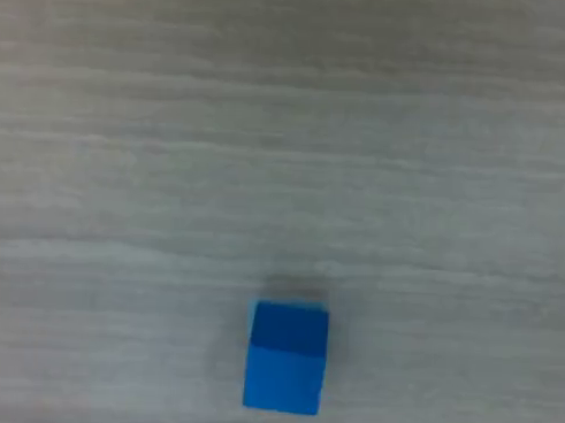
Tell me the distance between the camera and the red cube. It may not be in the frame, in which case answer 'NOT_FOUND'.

NOT_FOUND

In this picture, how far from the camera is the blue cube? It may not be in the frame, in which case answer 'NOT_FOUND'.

About 0.22 metres.

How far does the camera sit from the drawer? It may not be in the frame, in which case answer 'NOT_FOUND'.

NOT_FOUND

